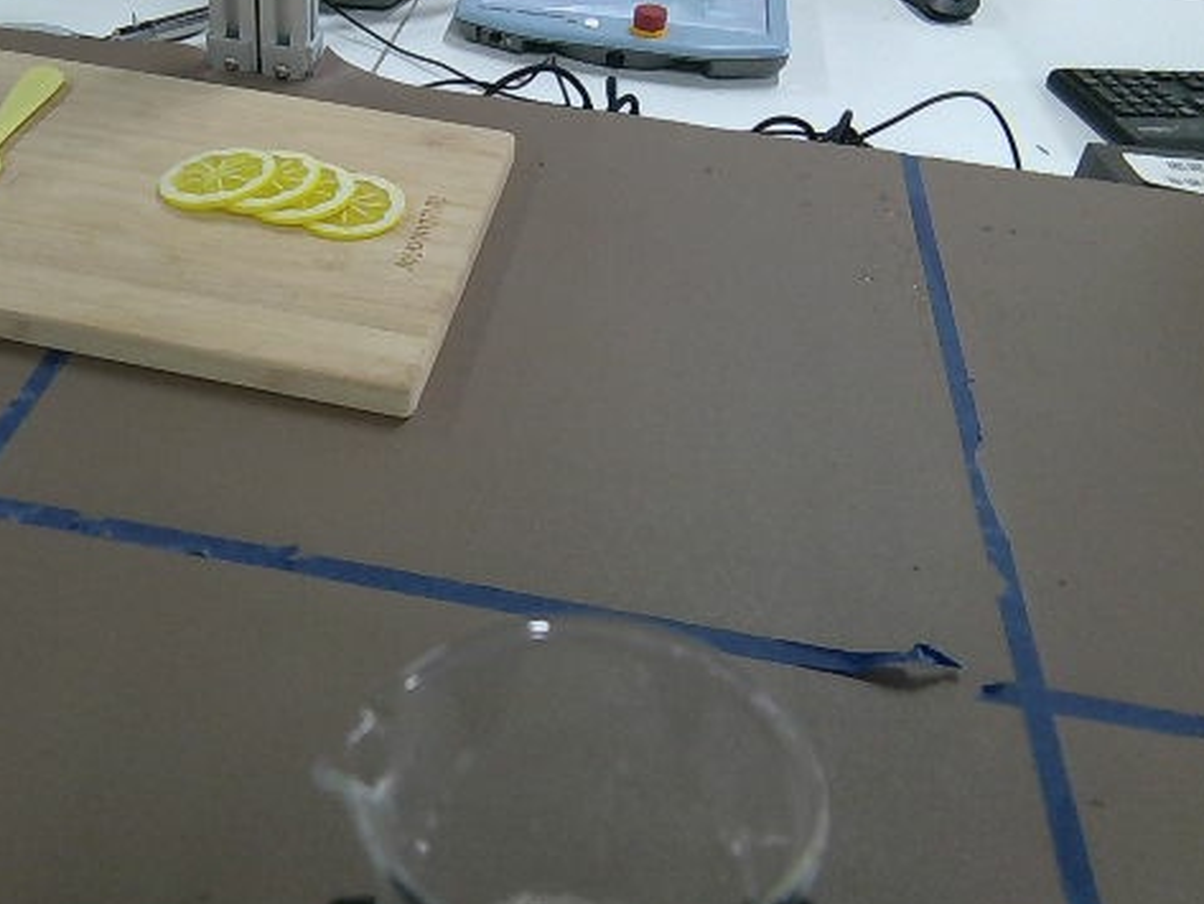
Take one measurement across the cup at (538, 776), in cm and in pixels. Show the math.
Actual size ≈ 15.8 cm
Endpoints: (316, 776), (820, 776)
Size in the image = 820 − 316 = 504 px
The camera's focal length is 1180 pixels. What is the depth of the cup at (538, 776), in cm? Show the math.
Distance from the camera = focal length × actual size ÷ size in the image = 1180 × 15.8 ÷ 504 = 37.0 cm
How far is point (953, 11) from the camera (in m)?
1.17
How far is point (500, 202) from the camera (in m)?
0.64
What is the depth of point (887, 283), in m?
0.60
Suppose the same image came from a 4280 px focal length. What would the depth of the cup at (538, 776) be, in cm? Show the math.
Distance from the camera = focal length × actual size ÷ size in the image = 4280 × 15.8 ÷ 504 = 134.2 cm
